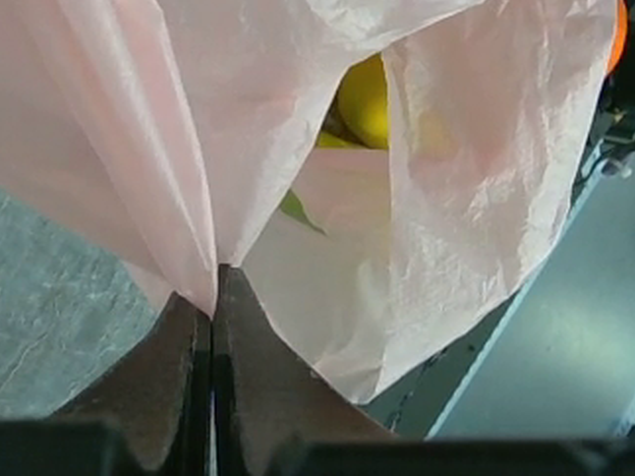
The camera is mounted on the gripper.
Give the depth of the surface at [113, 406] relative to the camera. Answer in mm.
82 millimeters
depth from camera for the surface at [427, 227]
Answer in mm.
176 millimeters
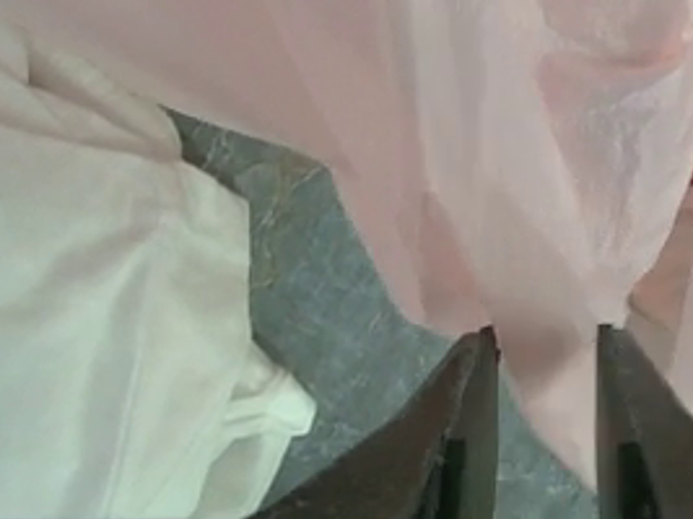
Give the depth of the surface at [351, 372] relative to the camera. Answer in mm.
340 millimeters
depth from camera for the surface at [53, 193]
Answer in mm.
267 millimeters
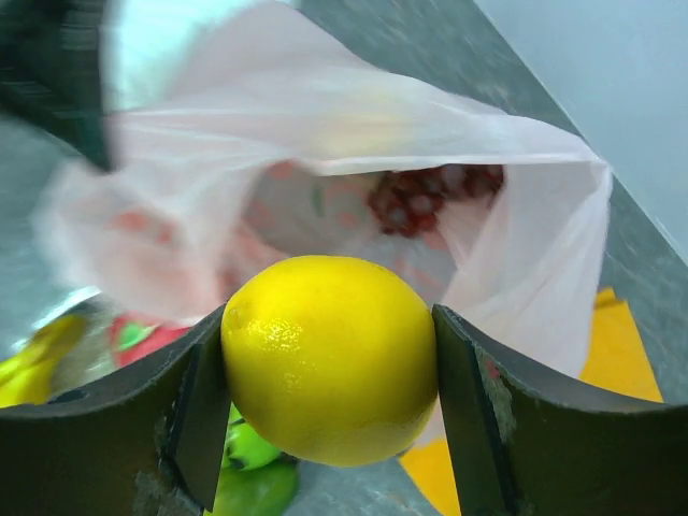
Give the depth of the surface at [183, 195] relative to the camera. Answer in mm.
254 millimeters
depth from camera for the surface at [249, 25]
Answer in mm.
419 millimeters
